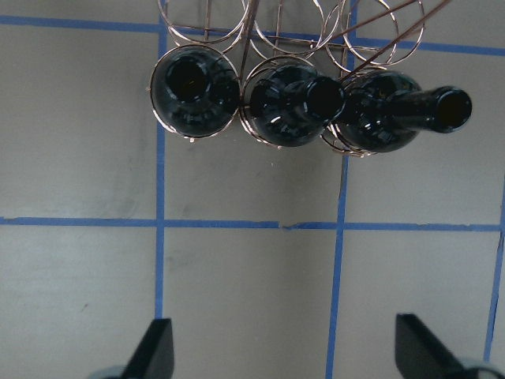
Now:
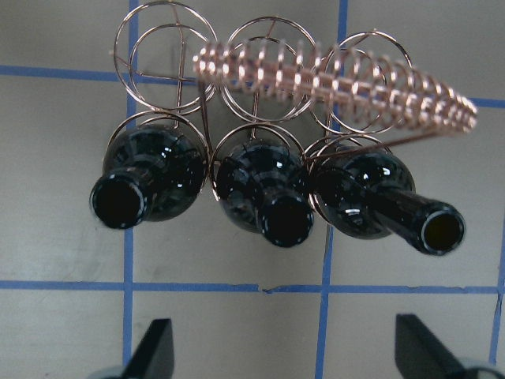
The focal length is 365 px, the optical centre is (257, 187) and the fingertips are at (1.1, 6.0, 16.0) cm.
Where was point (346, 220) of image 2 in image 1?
[365, 135]
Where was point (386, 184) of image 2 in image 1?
[399, 93]
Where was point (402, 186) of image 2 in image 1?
[413, 91]
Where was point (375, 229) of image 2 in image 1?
[393, 135]
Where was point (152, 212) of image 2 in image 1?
[194, 125]
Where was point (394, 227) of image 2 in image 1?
[411, 121]
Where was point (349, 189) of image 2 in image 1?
[368, 104]
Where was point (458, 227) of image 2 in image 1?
[466, 103]
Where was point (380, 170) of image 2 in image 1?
[394, 83]
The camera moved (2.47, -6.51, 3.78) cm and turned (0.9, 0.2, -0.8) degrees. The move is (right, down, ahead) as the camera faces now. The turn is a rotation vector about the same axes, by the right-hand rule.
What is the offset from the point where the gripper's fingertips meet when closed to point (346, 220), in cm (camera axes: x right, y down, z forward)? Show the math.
In image 1: (365, 135)
Lens distortion: small
Corrected for the turn = (365, 135) rotated by (-0.9, -0.2, 0.8) degrees = (364, 142)
Shift in y = 142 − 220 = -78 px
Pixels from centre = 142 − 187 = -45 px
Depth = (focal length × move down − pixels from centre × move ahead) ÷ shift = (365 × (-6.51) − (-45) × 3.78) ÷ (-78) = (-2376.15 − (-170.1)) ÷ (-78) = -2206.05 ÷ (-78) = 28.3 cm
Right of the camera = (x − centre x) × depth ÷ focal length = (346 − 257) × 28.3 ÷ 365 = 6.9 cm
Down from the camera = (y − centre y) × depth ÷ focal length = (220 − 187) × 28.3 ÷ 365 = 2.6 cm
From the fingertips = (right, down, depth) − fingertips = (6.9, 2.6, 28.3) − (1.1, 6.0, 16.0) = (5.8, -3.4, 12.3) cm
Between the fingers? no
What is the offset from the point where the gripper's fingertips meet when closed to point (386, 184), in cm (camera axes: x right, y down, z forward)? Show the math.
In image 1: (399, 93)
Lens distortion: small
Corrected for the turn = (399, 93) rotated by (-0.9, -0.2, 0.8) degrees = (398, 101)
Shift in y = 101 − 184 = -83 px
Pixels from centre = 101 − 187 = -86 px
Depth = (focal length × move down − pixels from centre × move ahead) ÷ shift = (365 × (-6.51) − (-86) × 3.78) ÷ (-83) = (-2376.15 − (-325.08)) ÷ (-83) = -2051.07 ÷ (-83) = 24.7 cm
Right of the camera = (x − centre x) × depth ÷ focal length = (386 − 257) × 24.7 ÷ 365 = 8.7 cm
Down from the camera = (y − centre y) × depth ÷ focal length = (184 − 187) × 24.7 ÷ 365 = -0.2 cm
From the fingertips = (right, down, depth) − fingertips = (8.7, -0.2, 24.7) − (1.1, 6.0, 16.0) = (7.6, -6.2, 8.7) cm
Between the fingers? no
